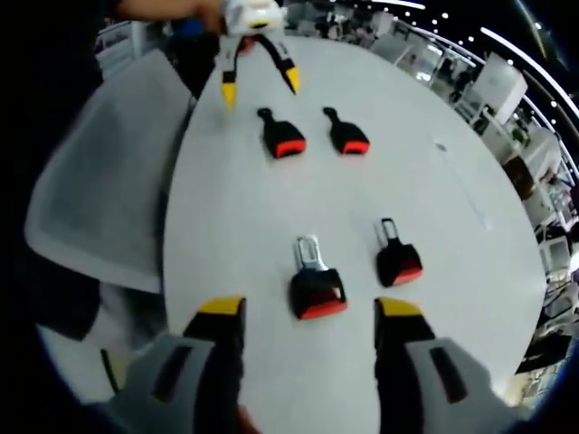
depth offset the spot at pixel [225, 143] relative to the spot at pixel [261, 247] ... 7.7 centimetres
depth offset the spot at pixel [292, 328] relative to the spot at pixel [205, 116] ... -15.5 centimetres
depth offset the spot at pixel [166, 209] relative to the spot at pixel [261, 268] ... 4.2 centimetres
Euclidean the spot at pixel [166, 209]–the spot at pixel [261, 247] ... 17.1 centimetres
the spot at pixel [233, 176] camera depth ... 25.8 centimetres
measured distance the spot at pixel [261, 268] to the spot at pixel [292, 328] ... 7.4 centimetres
